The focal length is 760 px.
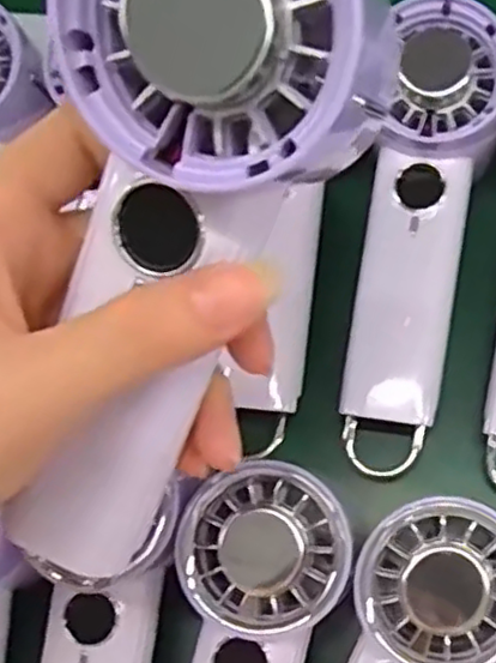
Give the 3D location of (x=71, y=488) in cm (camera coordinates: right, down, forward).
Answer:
(-4.3, 4.0, 19.9)

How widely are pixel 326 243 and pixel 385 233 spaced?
3.1 cm

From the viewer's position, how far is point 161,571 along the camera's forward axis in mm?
288

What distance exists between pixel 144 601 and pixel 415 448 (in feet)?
0.404

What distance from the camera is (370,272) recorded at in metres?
0.327

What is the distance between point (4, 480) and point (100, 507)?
0.102 ft

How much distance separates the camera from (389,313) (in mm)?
322

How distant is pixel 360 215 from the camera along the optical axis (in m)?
0.339

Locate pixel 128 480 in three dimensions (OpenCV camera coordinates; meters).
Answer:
(-0.030, 0.040, 0.205)

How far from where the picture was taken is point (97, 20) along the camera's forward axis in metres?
0.173

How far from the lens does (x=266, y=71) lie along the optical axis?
161 millimetres

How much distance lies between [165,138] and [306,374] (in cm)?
17.5

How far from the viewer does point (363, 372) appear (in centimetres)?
32.1

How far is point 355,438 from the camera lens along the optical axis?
1.051 ft

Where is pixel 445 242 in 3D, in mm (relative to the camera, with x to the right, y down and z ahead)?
(84, -37, 321)

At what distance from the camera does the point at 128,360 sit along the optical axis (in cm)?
17.6

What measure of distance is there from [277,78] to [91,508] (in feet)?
0.383
